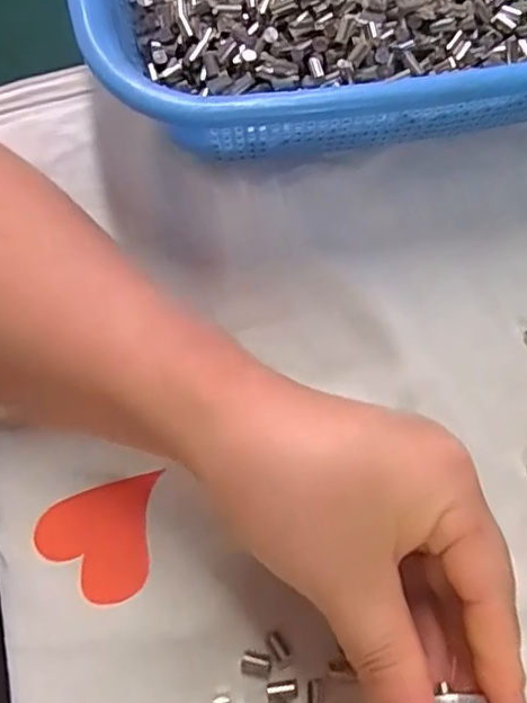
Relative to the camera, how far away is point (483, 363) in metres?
0.273

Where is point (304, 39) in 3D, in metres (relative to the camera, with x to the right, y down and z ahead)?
(0.017, -0.131, 0.263)

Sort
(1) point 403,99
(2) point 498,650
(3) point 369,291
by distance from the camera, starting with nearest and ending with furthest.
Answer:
(2) point 498,650 → (1) point 403,99 → (3) point 369,291

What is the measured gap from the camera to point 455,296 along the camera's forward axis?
27.8 cm

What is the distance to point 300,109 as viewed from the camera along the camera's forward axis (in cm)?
22.2

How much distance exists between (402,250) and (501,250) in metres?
0.045

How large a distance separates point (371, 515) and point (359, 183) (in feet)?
0.498

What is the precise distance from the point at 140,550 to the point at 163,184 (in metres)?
0.150

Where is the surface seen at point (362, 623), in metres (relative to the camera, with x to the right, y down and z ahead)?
(0.029, 0.077, 0.198)

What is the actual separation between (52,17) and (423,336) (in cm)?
30.9

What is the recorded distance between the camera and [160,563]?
26.3 centimetres

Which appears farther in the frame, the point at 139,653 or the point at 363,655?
the point at 139,653

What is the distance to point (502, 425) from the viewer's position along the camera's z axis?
26.8 centimetres

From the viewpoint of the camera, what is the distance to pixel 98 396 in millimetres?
224

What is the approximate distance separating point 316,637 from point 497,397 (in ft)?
0.377

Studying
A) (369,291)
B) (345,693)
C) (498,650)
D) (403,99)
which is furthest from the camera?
(369,291)

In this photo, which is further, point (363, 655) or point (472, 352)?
point (472, 352)

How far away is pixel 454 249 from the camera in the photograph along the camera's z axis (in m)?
0.282

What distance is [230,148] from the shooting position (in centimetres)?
27.1

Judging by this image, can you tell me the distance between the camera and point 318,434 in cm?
20.8

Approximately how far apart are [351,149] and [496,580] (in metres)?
0.185

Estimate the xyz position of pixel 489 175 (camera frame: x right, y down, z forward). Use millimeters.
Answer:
(104, -81, 287)

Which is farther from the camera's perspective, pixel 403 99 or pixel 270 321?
pixel 270 321
